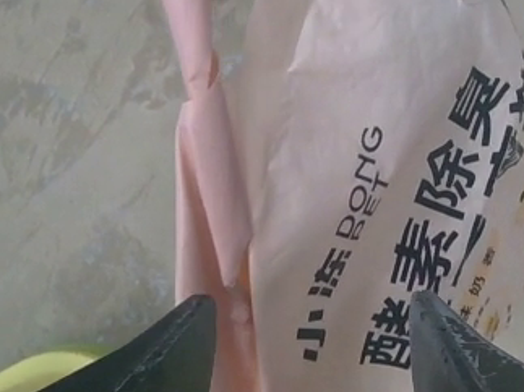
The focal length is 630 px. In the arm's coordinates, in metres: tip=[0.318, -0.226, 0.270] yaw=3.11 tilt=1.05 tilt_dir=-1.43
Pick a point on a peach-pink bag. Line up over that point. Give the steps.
Peach-pink bag: at (364, 169)
Where the gripper would land: (343, 308)
Gap right in the picture ≈ 0.009 m
Gap up in the picture ≈ 0.036 m
Picture right, in the arm's axes = (cos(yaw), sin(yaw)) = (cos(3.11), sin(3.11)) = (-1.000, 0.032)
Picture up, in the arm's axes = (-sin(yaw), cos(yaw)) = (-0.032, -1.000)
Move = gap right × picture right + gap up × picture up = 0.009 × (-1.000, 0.032) + 0.036 × (-0.032, -1.000) = (-0.010, -0.036) m
Goal = tip + move = (0.318, -0.226) + (-0.010, -0.036) = (0.308, -0.262) m
Distance to move = √((-0.010)² + (-0.036)²) = 0.037 m
Lined up to begin with (within 0.02 m)? 0.037 ≥ 0.02, so no
